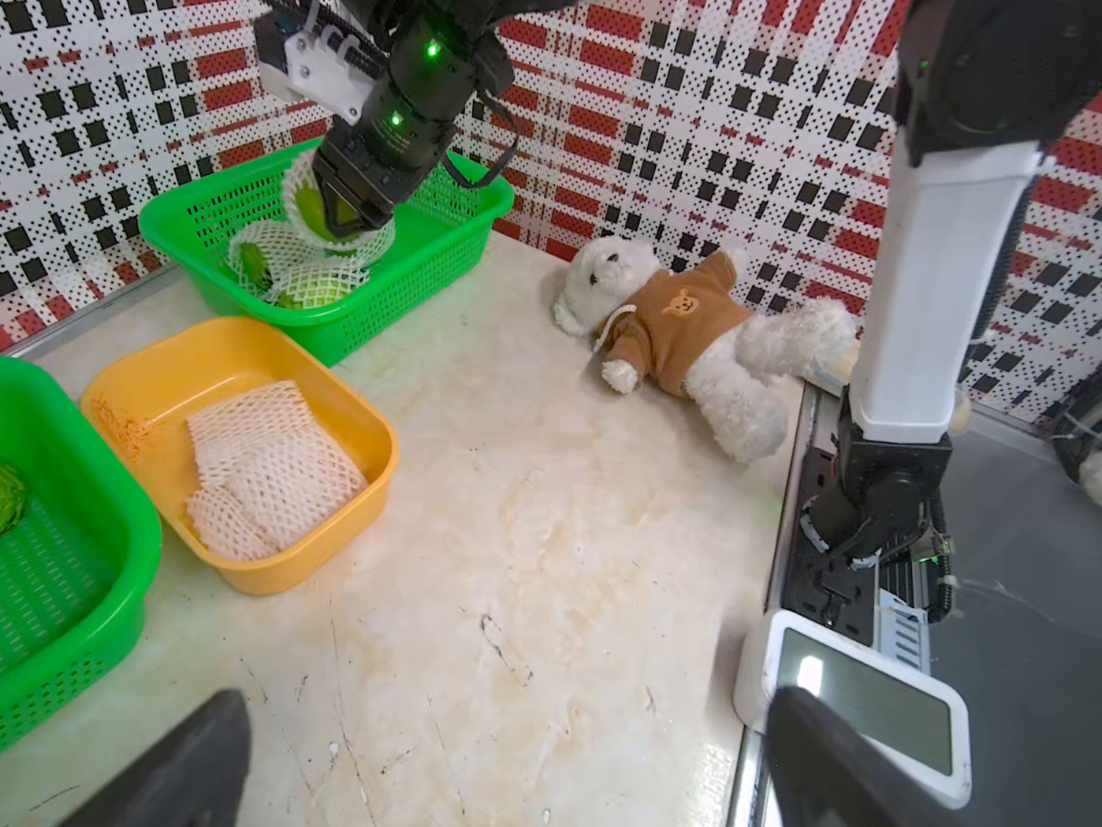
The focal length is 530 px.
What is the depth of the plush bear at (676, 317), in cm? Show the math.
Actual span ≈ 25.4 cm
Endpoints: (573, 259), (775, 374)
Span in the image = √((775 - 573)² + (374 - 259)²) = 232 px
Depth = focal length · actual span / span in the image = 530 · 25.4 / 232 = 58.0 cm
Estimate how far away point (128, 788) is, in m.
0.070
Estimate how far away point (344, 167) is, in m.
0.390
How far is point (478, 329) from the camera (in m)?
0.640
